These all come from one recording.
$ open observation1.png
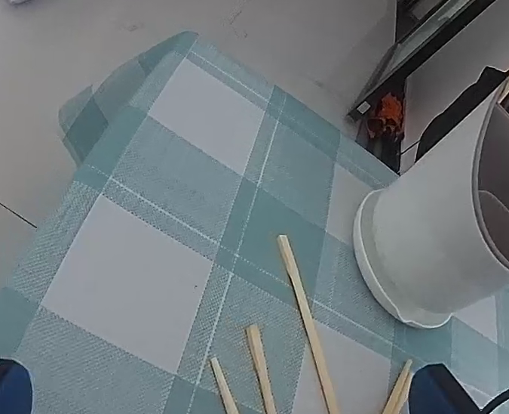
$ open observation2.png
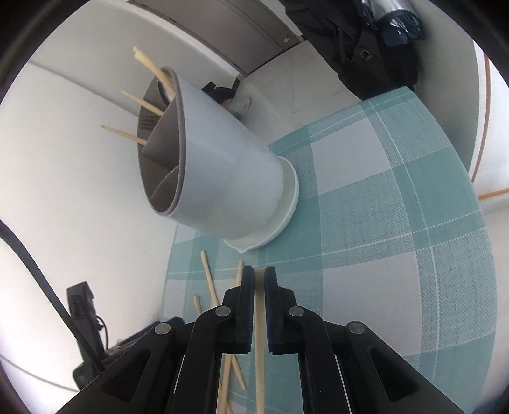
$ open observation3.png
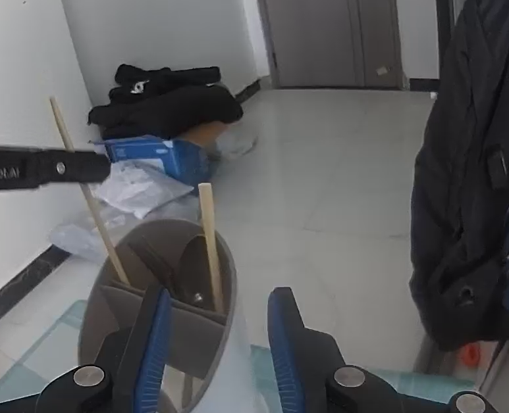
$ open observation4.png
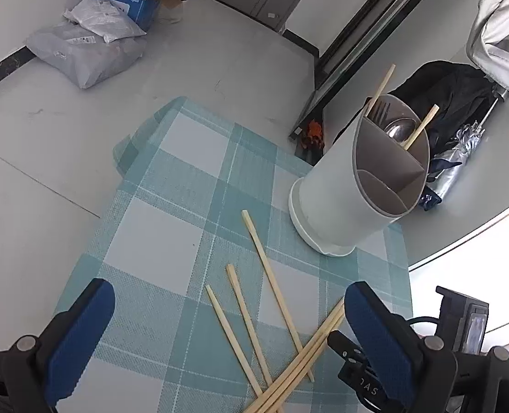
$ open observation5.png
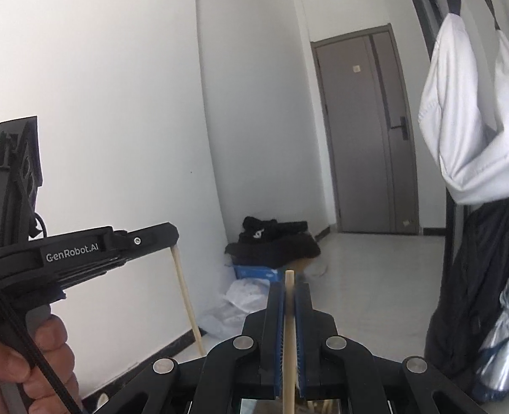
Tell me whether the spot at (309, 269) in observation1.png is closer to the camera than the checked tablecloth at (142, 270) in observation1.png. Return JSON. {"result": false}
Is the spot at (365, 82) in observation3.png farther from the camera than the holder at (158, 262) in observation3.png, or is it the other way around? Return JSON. {"result": "spot at (365, 82) in observation3.png"}
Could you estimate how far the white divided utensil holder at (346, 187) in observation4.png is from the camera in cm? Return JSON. {"result_cm": 26.6}
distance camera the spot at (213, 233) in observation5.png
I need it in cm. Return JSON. {"result_cm": 139.3}
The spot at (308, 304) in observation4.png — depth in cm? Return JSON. {"result_cm": 28.7}
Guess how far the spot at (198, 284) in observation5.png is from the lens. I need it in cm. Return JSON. {"result_cm": 129.1}
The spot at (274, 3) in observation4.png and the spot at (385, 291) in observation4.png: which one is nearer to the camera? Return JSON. {"result": "spot at (385, 291) in observation4.png"}
